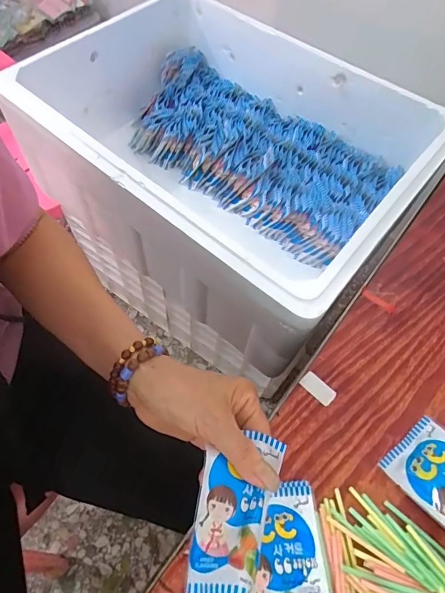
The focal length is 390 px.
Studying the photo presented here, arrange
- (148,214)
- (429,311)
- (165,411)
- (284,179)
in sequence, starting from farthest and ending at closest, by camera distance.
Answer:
1. (284,179)
2. (148,214)
3. (429,311)
4. (165,411)

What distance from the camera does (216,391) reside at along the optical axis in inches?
11.90

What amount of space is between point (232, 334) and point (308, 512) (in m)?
0.271

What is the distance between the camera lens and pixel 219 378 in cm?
31.0

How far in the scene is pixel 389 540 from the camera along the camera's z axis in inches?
12.66

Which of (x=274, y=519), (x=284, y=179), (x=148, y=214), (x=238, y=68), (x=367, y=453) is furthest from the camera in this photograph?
(x=238, y=68)

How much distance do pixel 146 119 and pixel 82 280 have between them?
0.457m

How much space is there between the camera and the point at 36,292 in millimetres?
356

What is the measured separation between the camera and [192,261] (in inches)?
18.58

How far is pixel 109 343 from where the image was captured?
0.317m

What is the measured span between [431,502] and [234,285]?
0.852 ft

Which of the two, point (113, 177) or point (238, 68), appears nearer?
point (113, 177)

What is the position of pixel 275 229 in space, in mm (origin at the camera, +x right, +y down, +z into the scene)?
(91, -116, 673)

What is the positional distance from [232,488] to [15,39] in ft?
4.334

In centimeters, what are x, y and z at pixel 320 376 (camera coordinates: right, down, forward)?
(9.4, 7.7, 38.6)

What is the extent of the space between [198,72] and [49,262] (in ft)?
1.968

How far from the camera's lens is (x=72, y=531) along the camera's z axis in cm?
85.2

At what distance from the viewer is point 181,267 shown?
0.514 metres

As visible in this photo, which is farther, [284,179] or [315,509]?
[284,179]

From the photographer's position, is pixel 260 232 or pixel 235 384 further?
pixel 260 232

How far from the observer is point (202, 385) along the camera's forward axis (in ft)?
0.987

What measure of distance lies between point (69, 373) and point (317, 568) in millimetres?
327

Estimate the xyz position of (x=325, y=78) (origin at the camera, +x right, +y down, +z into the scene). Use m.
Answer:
(0.167, -0.357, 0.625)
